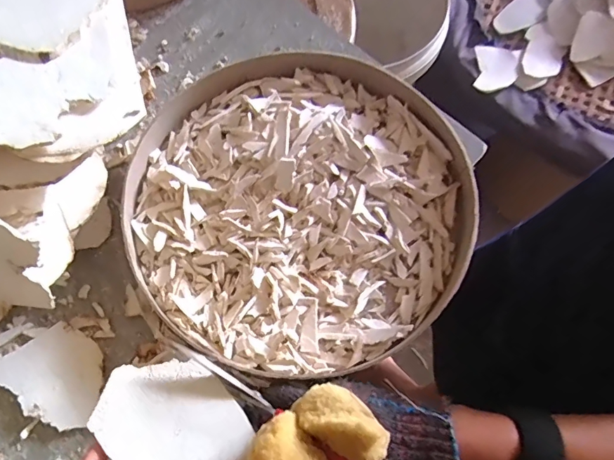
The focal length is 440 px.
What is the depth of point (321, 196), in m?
0.381
